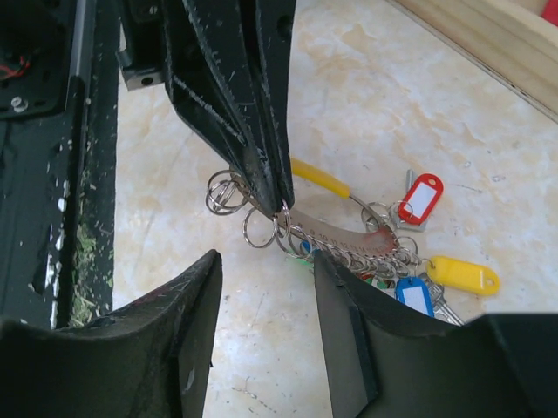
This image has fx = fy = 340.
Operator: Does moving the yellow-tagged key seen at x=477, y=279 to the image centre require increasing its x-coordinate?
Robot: No.
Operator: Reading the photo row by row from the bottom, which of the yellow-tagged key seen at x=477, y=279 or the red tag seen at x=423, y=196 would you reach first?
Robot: The yellow-tagged key.
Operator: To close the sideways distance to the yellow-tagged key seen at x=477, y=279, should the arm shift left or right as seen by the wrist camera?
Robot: Right.
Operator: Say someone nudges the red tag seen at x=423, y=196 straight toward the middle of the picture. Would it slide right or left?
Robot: Left.
